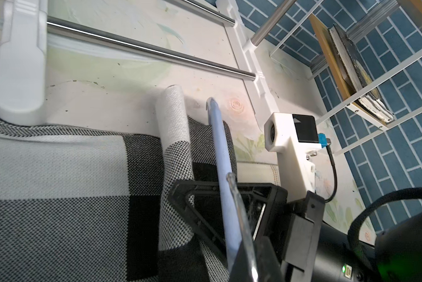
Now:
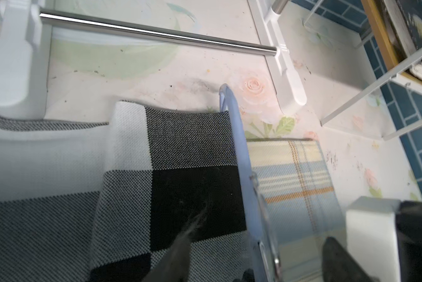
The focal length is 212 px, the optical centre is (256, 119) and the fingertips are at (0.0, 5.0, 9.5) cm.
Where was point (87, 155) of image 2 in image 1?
[95, 159]
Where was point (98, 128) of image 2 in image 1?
[109, 137]
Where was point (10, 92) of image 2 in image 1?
[27, 99]
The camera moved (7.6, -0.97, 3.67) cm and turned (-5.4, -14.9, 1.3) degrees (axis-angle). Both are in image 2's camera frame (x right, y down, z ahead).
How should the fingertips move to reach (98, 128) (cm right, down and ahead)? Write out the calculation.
Same point in image 1: (109, 137)
Lens distortion: small
Corrected for the turn = (109, 137) rotated by (5.4, 14.9, -1.3) degrees = (180, 118)
Disparity in x = 180 - 98 = 82 px
Pixels from centre = 180 - 256 = -76 px
Depth = (focal length * move right - pixels from centre * move ahead) / disparity = (212 * 7.6 - (-76) * 3.67) / 82 = (1611.2 - (-278.92)) / 82 = 1890.12 / 82 = 23.1 cm
Right of the camera ~ -17.2 cm
Down from the camera ~ 0.8 cm
From the fingertips = (right, down, depth) - fingertips = (-17.2, 0.8, 23.1) - (0.0, 5.0, 9.5) = (-17.2, -4.2, 13.6) cm
Between the fingers? no
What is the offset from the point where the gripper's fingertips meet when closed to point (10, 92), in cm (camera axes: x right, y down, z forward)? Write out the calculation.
Same point in image 1: (27, 99)
Lens distortion: small
Corrected for the turn = (27, 99) rotated by (5.4, 14.9, -1.3) degrees = (120, 88)
Disparity in x = 120 - 10 = 110 px
Pixels from centre = 120 - 256 = -136 px
Depth = (focal length * move right - pixels from centre * move ahead) / disparity = (212 * 7.6 - (-136) * 3.67) / 110 = (1611.2 - (-499.12)) / 110 = 2110.32 / 110 = 19.2 cm
Right of the camera = (x - centre x) * depth / focal length = (10 - 256) * 19.2 / 212 = -22.3 cm
Down from the camera = (y - centre y) * depth / focal length = (92 - 119) * 19.2 / 212 = -2.4 cm
From the fingertips = (right, down, depth) - fingertips = (-22.3, -2.4, 19.2) - (0.0, 5.0, 9.5) = (-22.3, -7.4, 9.7) cm
Between the fingers? no
